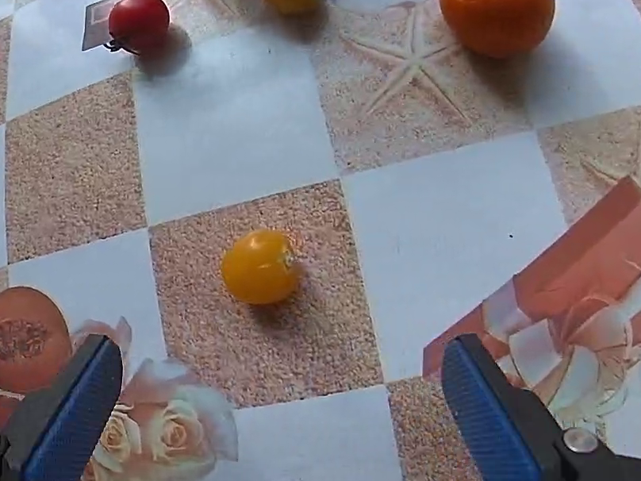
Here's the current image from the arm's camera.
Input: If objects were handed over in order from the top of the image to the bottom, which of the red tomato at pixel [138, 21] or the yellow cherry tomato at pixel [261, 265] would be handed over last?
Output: The yellow cherry tomato.
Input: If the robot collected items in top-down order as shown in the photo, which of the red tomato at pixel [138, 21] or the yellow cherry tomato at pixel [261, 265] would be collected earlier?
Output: The red tomato.
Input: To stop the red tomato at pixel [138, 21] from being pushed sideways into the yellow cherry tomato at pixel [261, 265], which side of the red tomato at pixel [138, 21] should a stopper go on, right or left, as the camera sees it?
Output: Right.
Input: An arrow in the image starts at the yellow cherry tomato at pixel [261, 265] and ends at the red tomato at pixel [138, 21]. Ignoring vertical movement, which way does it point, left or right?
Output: Left.
